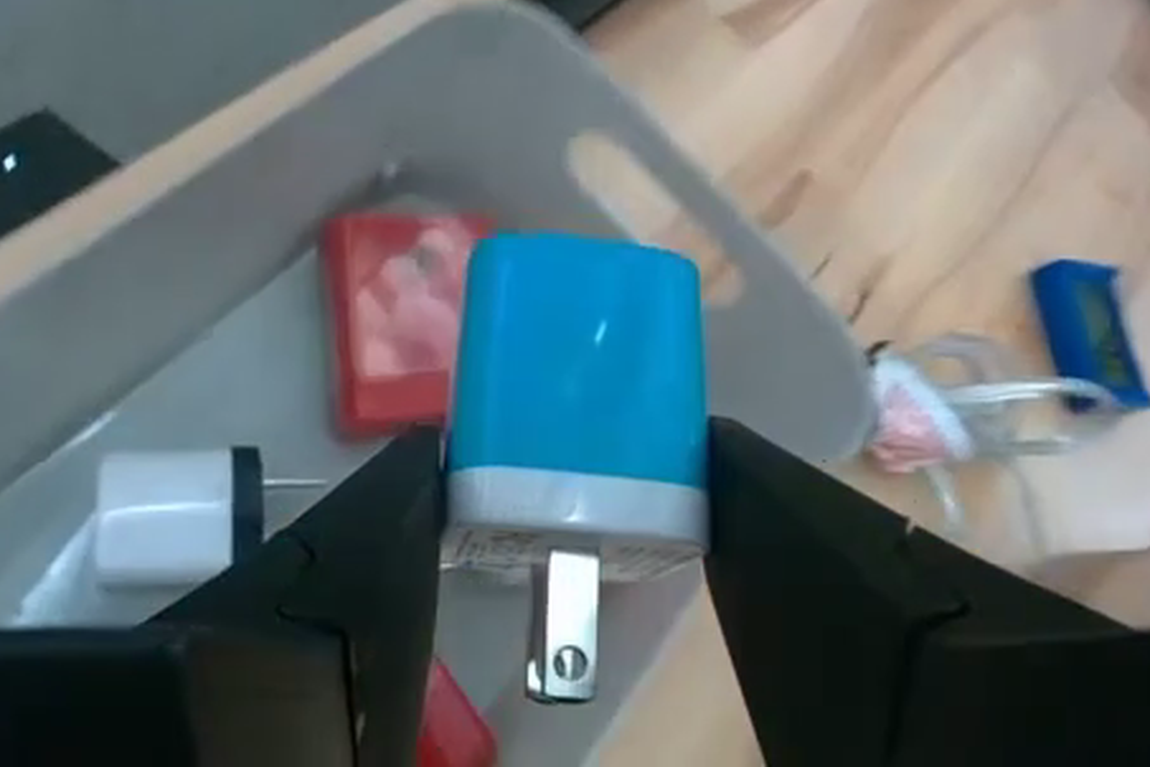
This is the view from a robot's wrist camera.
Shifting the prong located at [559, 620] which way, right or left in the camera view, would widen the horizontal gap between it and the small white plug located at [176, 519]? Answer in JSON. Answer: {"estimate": "right"}
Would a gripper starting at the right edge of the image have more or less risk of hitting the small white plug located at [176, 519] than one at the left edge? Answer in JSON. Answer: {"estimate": "less"}
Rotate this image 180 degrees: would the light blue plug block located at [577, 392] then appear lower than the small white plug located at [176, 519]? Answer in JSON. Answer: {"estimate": "yes"}
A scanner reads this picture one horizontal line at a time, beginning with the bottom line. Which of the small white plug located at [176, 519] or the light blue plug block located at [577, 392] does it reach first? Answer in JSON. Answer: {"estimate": "the small white plug"}
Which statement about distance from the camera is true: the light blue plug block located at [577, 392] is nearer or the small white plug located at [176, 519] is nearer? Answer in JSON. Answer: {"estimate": "the light blue plug block is nearer"}
